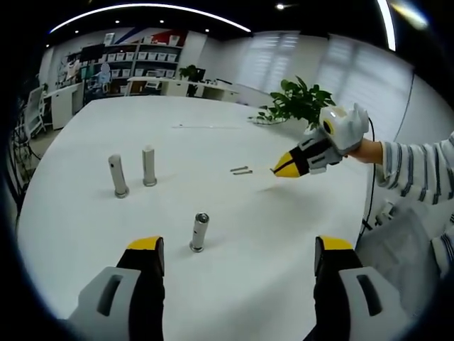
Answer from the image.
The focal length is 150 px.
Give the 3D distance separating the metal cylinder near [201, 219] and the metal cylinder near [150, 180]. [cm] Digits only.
14.4

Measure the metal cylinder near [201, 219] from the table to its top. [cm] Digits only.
6.4

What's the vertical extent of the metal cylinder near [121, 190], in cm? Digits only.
6.5

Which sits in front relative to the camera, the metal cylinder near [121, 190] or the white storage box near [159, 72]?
metal cylinder

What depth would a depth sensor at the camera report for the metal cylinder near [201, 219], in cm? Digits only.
13.3

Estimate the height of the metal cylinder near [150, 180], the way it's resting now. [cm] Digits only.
6.4

